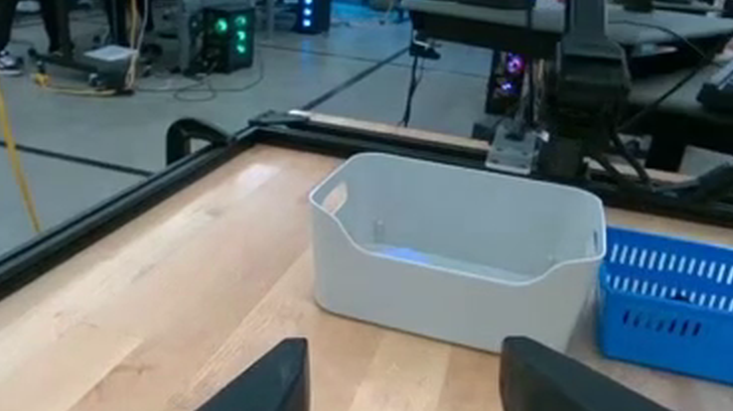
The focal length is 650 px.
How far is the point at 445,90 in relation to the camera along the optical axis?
4.344 m

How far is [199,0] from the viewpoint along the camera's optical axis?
4.505m

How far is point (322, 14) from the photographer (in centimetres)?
571.6

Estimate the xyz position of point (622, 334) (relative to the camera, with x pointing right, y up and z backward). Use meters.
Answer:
(0.166, -0.084, -0.418)

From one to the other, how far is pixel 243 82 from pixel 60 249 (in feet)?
14.317

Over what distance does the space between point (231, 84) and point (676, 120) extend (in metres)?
4.001

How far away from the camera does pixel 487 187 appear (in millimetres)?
522

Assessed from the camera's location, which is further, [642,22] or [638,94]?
[642,22]

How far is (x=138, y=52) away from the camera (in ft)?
13.666

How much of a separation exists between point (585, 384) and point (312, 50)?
219.44 inches

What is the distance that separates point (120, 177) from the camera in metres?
2.825

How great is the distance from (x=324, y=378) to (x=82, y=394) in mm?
138

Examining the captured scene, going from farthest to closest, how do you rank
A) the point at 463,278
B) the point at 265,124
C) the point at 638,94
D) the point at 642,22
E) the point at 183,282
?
the point at 642,22
the point at 638,94
the point at 265,124
the point at 183,282
the point at 463,278

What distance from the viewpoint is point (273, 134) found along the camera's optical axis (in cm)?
79.2

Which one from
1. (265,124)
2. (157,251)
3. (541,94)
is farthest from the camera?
(265,124)

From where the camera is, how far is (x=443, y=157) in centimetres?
77.9

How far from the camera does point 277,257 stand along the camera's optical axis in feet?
1.710

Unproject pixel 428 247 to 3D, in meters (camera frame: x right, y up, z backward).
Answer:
(0.052, -0.036, -0.551)

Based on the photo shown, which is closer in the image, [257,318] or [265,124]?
[257,318]

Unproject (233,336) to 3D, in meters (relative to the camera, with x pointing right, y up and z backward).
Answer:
(-0.087, -0.086, -0.414)

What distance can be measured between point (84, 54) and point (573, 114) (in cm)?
400.8

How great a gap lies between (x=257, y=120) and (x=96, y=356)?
477 mm

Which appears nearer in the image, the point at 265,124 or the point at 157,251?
the point at 157,251
